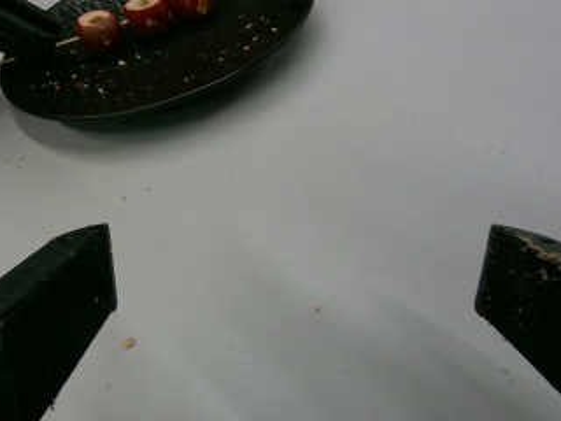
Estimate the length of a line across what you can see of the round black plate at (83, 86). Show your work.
True size ≈ 16.7 cm
Edges: (16, 105), (303, 20)
Size in the image = √((303 − 16)² + (105 − 20)²) = 299 px
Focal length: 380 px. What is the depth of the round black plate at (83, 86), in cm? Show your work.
Distance = focal length × true size / size in the image = 380 × 16.7 / 299 = 21.2 cm
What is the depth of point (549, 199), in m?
0.142
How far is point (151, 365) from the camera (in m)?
0.130
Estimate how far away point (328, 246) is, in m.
0.146
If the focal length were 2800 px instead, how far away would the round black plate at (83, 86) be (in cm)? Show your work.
Distance = focal length × true size / size in the image = 2800 × 16.7 / 299 = 156.4 cm
